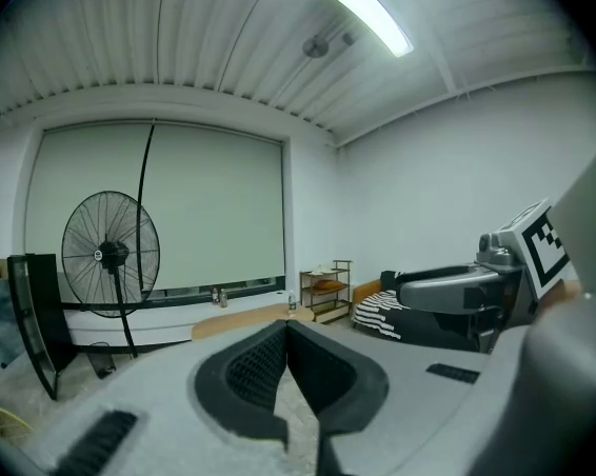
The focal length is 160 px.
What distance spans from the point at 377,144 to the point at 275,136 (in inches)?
60.33

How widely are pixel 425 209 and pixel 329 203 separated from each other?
52.95 inches

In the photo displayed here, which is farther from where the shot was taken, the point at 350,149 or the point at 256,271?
the point at 350,149

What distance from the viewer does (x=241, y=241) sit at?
1.857 metres

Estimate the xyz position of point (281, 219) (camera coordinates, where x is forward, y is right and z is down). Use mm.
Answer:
(2203, -226, -259)

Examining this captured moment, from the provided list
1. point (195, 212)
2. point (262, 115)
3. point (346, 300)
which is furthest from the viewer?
point (346, 300)

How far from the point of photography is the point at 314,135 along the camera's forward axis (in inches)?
89.51

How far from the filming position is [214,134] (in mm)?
1662

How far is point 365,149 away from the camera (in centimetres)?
229.5

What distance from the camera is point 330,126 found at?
233.4 centimetres

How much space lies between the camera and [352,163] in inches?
98.74

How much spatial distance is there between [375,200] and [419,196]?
628mm

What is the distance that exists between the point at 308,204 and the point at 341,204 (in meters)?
0.733

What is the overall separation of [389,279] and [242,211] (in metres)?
2.124

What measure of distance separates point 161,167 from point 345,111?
252.9cm

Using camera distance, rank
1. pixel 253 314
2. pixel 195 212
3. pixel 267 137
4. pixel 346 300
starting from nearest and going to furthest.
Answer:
pixel 253 314
pixel 195 212
pixel 267 137
pixel 346 300

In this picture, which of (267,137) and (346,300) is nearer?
(267,137)

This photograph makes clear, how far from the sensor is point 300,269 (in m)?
2.093

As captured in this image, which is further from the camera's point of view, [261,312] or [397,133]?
[397,133]

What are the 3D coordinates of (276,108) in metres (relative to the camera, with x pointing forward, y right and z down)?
(1.901, -0.278, -1.835)

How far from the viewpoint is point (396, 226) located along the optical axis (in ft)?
6.557

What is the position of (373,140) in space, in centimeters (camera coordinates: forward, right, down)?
(218.0, 118.9, -152.6)

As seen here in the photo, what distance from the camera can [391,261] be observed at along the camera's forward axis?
6.725 ft
